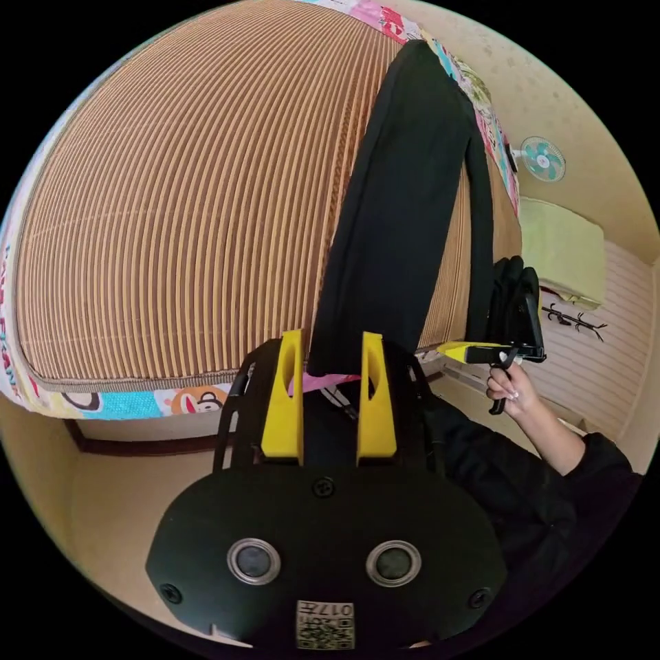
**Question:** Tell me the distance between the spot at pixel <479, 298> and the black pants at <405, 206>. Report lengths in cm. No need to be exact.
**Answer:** Somewhere around 42 cm.

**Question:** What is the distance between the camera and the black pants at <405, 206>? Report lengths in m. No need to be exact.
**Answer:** Maybe 0.21 m.

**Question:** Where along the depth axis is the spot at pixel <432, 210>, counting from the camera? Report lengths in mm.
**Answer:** It's roughly 234 mm from the lens.

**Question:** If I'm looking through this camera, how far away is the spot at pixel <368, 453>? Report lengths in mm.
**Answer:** It's 62 mm away.

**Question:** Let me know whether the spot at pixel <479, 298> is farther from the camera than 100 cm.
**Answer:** no

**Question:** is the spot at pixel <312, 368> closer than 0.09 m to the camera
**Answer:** no

